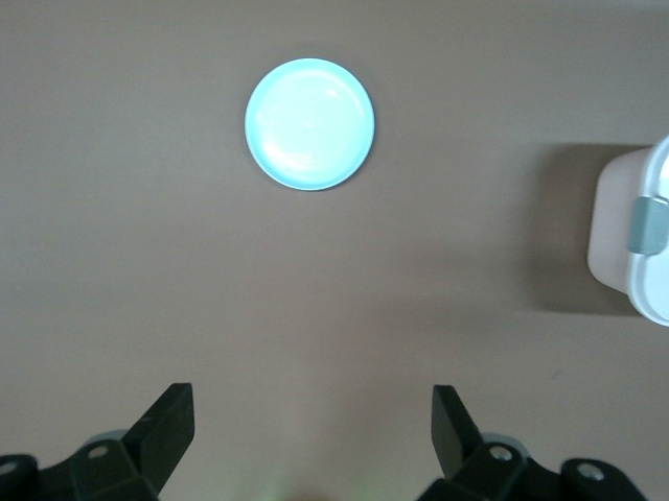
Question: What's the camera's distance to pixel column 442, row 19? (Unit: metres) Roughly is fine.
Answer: 0.58 meters

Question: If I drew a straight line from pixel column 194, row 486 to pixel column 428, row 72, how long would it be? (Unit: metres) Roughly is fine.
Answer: 0.77 meters

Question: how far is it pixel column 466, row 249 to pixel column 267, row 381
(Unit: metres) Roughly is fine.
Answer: 0.38 meters

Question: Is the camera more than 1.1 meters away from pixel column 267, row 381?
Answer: nope

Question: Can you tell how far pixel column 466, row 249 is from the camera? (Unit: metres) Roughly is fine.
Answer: 0.62 meters

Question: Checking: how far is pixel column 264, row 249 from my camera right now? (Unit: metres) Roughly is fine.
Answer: 0.63 meters

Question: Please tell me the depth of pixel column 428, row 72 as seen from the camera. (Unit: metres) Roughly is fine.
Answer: 0.59 meters

